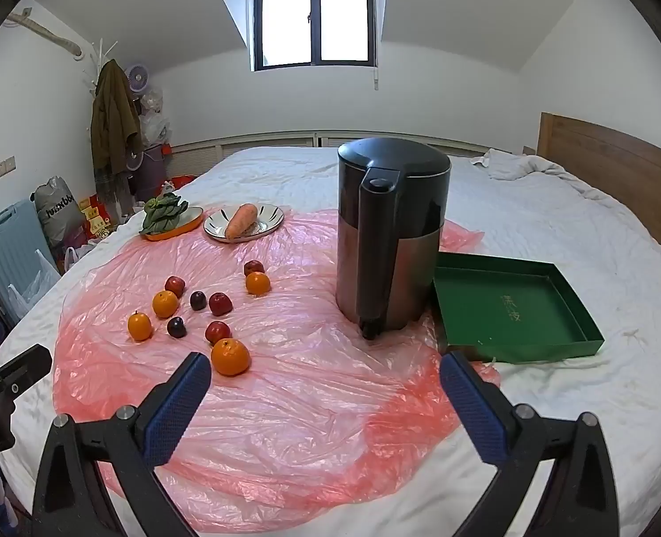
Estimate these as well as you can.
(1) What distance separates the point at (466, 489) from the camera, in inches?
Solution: ~5.9 inches
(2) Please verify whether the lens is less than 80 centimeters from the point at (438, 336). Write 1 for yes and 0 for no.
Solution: 1
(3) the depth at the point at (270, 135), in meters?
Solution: ~1.852 meters
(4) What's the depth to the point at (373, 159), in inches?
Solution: ~9.9 inches
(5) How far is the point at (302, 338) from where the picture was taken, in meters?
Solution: ~0.323 meters
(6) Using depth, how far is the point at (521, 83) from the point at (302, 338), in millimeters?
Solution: ~2395 millimeters
